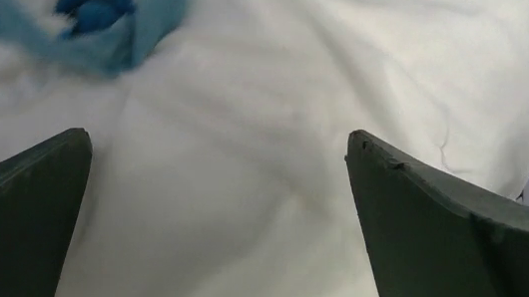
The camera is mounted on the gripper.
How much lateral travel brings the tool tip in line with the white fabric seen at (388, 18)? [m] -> Right 0.071 m.
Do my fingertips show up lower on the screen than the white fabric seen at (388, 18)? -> Yes.
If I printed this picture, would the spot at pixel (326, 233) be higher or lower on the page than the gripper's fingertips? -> Lower.
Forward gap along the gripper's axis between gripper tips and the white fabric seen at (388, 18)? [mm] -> Roughly 58 mm.
